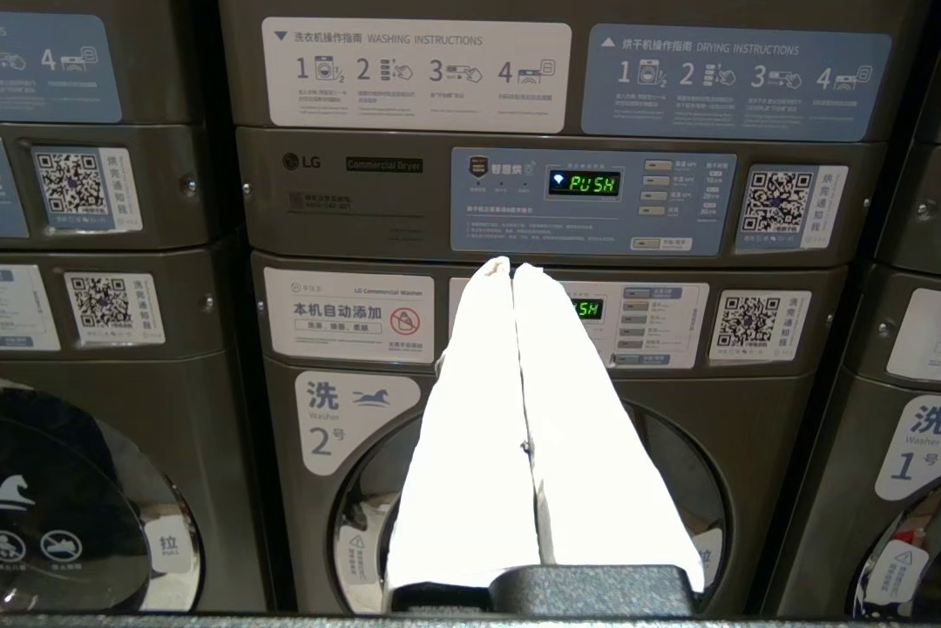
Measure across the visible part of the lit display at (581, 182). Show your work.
True size: about 7.2 cm
Opposite edges: (549, 182), (620, 184)
Size in pixels = sqrt((620 - 549)^2 + (184 - 182)^2) = 71 px
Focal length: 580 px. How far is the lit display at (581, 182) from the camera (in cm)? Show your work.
Depth = focal length * true size / size in pixels = 580 * 7.2 / 71 = 58.8 cm
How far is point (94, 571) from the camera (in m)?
0.825
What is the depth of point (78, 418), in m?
0.716
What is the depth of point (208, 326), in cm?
68.3
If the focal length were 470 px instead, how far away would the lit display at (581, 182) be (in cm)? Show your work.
Depth = focal length * true size / size in pixels = 470 * 7.2 / 71 = 47.7 cm
